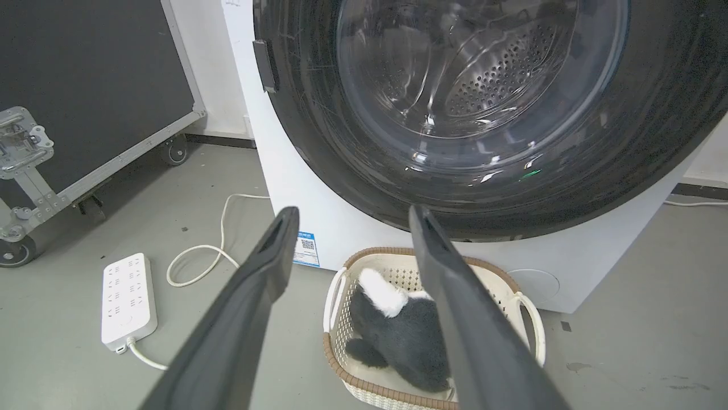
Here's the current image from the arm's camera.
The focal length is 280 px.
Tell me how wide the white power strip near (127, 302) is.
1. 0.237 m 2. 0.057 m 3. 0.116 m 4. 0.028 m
3
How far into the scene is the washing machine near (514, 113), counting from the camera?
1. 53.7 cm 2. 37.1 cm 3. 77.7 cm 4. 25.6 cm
2
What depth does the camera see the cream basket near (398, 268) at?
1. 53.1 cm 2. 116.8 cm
1
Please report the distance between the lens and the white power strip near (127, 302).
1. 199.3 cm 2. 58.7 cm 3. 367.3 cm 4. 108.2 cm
2
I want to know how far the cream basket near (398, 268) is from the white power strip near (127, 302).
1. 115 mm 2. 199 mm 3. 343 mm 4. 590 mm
4
